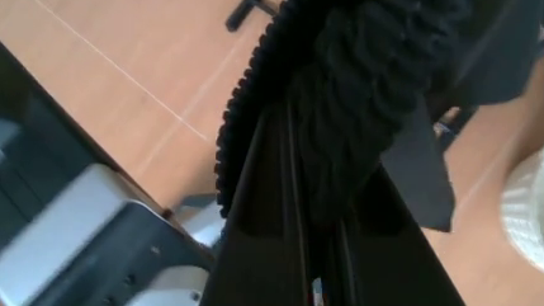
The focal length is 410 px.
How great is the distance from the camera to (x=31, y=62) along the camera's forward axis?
1497 mm

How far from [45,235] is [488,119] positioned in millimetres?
1160

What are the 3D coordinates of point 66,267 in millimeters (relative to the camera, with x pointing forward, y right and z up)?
(372, -181, -101)

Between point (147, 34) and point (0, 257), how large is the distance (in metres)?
1.18

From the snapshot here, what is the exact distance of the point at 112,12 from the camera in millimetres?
1467

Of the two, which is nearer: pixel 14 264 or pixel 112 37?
pixel 14 264

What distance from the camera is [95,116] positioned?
4.664 ft

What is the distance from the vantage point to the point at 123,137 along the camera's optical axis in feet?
4.57

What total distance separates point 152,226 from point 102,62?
123.5 cm

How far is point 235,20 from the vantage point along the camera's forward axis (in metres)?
1.34

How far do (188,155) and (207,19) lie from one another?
0.47 metres

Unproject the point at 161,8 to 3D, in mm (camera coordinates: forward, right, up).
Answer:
(1429, -387, 512)

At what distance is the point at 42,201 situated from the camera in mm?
386

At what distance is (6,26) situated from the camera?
1542mm

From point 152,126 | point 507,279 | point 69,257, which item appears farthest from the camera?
point 152,126

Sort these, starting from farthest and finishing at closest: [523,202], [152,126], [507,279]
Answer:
[152,126] > [507,279] > [523,202]

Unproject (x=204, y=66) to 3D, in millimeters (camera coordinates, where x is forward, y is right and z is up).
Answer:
(1369, -222, 290)

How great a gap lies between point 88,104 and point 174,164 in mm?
393

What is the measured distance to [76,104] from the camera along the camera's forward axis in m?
1.44

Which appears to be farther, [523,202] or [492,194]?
[492,194]

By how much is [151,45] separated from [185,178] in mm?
485

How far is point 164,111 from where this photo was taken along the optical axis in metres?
1.38

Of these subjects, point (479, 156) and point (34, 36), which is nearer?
point (479, 156)
